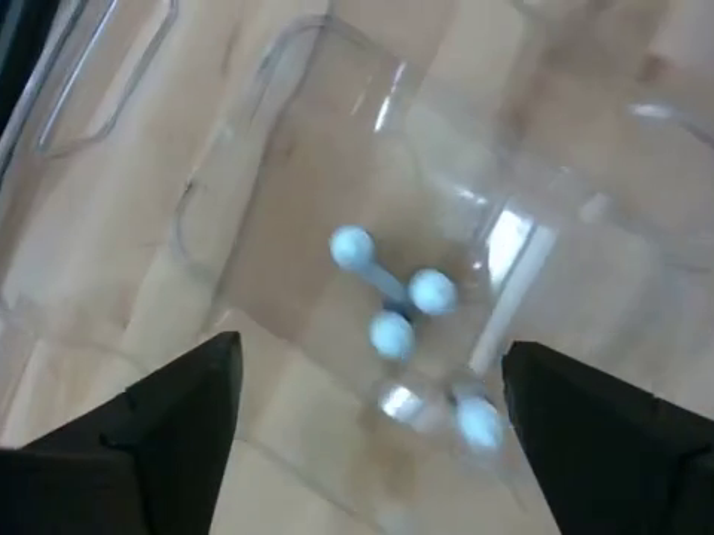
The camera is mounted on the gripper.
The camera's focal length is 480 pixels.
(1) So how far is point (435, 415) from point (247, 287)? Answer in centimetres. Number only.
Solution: 11.5
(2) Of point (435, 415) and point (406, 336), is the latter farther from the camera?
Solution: no
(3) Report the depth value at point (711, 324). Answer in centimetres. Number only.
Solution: 23.4
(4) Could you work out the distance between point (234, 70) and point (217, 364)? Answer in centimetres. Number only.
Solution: 18.9
